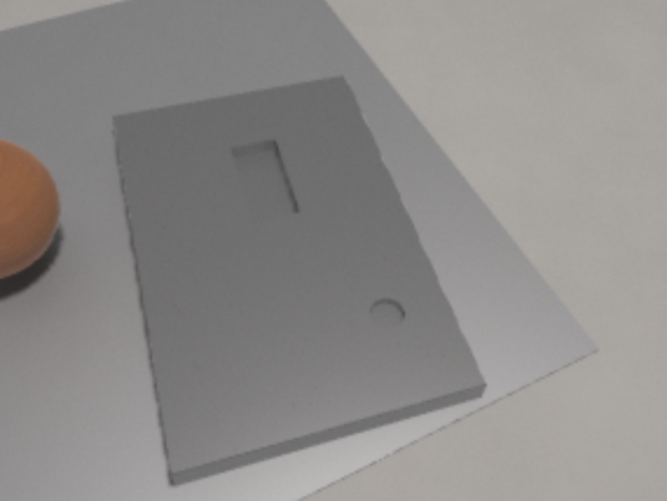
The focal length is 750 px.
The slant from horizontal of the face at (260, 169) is 0 degrees.
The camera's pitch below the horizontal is 55 degrees.
